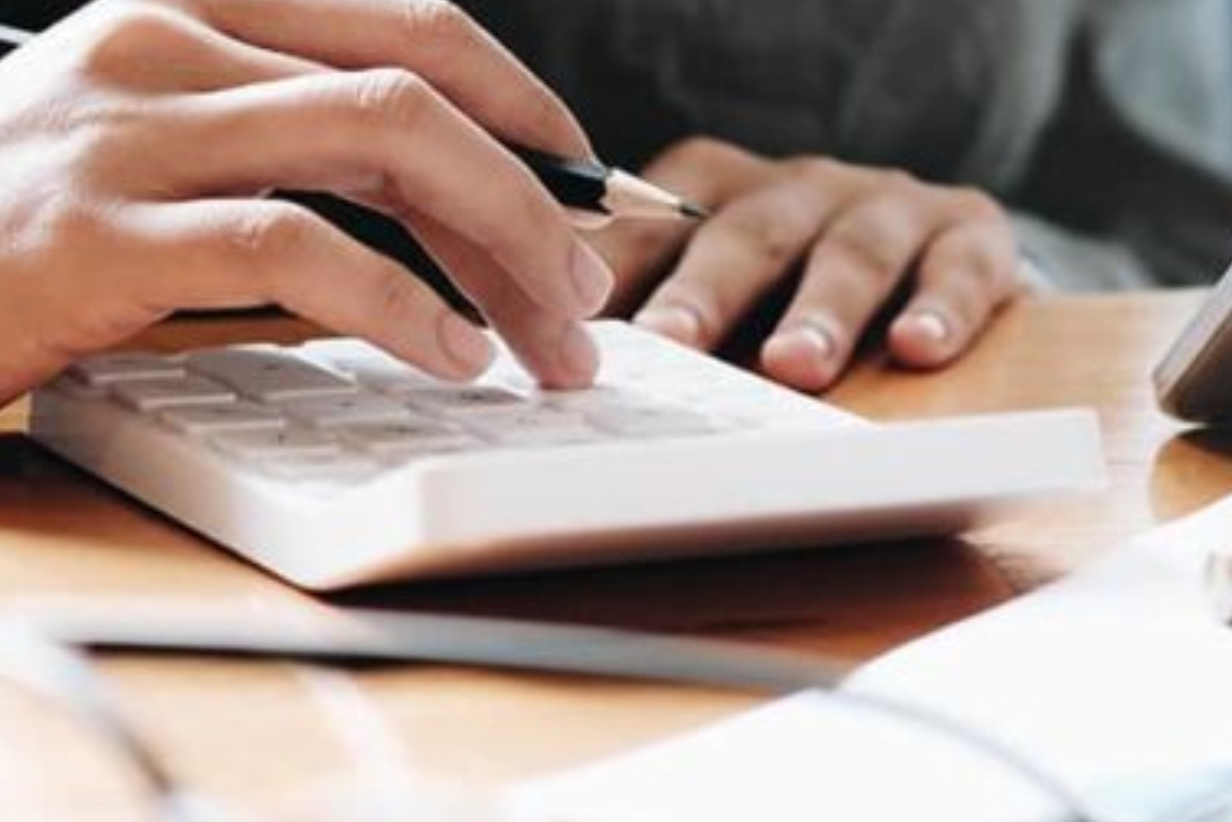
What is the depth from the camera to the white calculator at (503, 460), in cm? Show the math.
Edges: (84, 473), (1102, 426)
Physical span parallel to the image plane ≈ 19.2 cm
Span in pixels = √((1102 - 84)² + (473 - 426)²) = 1019 px
Focal length ≈ 3500 px
Distance = focal length · physical span / span in pixels = 3500 · 19.2 / 1019 = 65.9 cm
